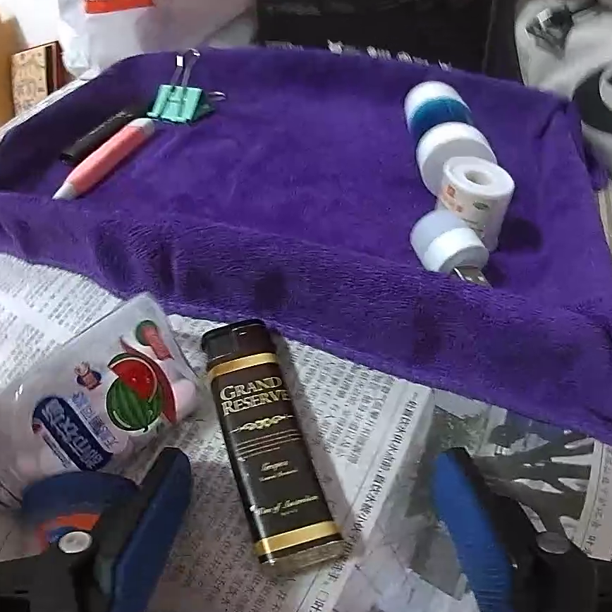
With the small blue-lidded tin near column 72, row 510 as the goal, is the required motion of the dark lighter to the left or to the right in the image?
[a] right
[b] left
[b] left
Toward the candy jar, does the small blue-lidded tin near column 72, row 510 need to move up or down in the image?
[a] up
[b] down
[a] up
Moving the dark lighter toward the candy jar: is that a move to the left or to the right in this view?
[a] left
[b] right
[a] left
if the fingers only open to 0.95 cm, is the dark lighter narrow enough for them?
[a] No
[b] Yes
[a] No
